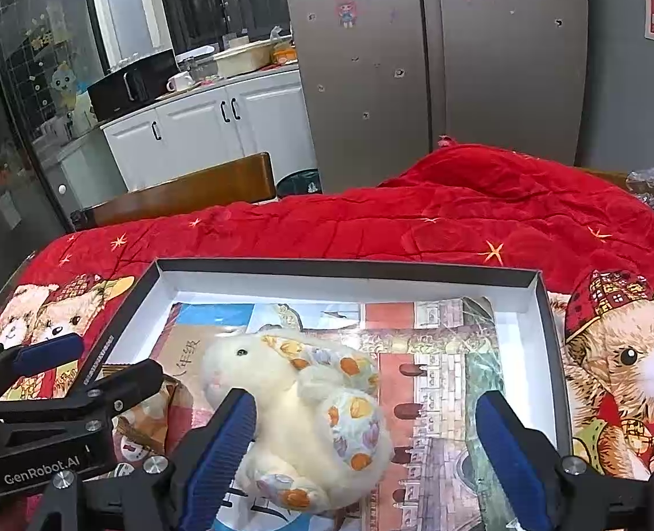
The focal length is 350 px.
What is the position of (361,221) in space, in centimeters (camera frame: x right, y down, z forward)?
(3.3, -4.4, 34.3)

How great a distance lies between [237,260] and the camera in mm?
271

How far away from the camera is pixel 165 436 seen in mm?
189

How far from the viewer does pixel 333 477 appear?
12.1cm

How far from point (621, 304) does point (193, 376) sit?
31.0cm

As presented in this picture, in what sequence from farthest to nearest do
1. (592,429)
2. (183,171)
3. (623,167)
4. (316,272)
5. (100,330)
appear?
(183,171) > (623,167) > (100,330) > (316,272) > (592,429)

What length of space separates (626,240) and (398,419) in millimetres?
274

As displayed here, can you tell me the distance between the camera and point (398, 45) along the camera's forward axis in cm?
87.4

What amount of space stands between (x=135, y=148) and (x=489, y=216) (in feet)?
6.489

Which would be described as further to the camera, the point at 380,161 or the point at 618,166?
the point at 380,161

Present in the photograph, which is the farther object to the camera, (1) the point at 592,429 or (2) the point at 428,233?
(2) the point at 428,233

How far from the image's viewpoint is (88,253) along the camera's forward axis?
426 mm

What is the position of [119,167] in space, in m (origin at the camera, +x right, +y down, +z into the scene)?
(-1.273, -0.616, 1.822)

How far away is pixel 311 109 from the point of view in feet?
3.511

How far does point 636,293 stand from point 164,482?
0.298 meters

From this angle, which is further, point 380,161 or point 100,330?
point 380,161

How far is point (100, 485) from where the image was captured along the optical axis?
0.062m

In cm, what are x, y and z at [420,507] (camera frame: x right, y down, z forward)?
(4.3, 11.7, 13.8)

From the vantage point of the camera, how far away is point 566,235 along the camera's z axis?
0.851 feet

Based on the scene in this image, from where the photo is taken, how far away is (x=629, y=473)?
4.51 inches

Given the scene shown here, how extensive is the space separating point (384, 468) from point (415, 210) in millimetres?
261

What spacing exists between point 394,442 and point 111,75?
2.085m

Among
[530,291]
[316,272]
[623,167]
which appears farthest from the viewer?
[623,167]
